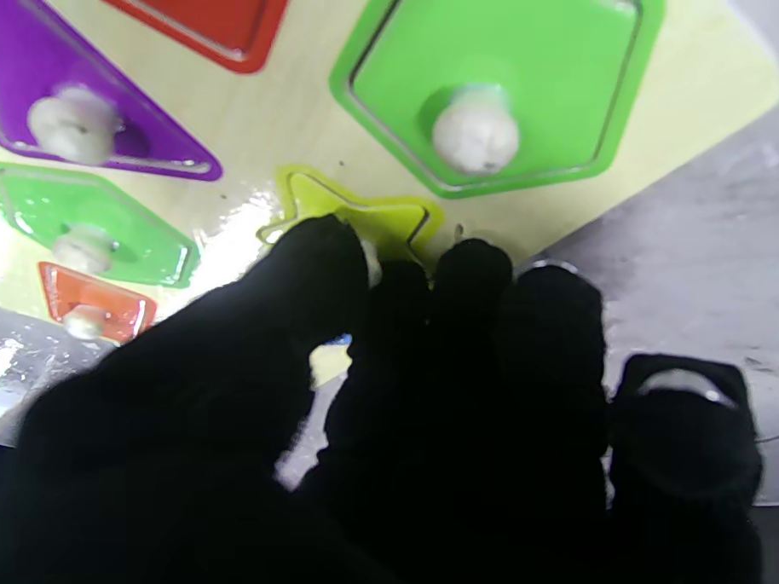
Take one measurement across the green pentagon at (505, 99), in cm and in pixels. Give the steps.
Real size ≈ 4.9 cm
Endpoints: (336, 99), (634, 99)
Apparent size = 634 - 336 = 298 px
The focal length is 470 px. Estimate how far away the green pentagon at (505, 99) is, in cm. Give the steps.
Distance = focal length * real size / apparent size = 470 * 4.9 / 298 = 7.7 cm
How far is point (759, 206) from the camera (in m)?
0.093
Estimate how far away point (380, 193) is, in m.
0.100
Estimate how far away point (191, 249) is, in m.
0.129
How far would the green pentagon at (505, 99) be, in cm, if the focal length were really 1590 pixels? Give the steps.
Distance = focal length * real size / apparent size = 1590 * 4.9 / 298 = 26.1 cm
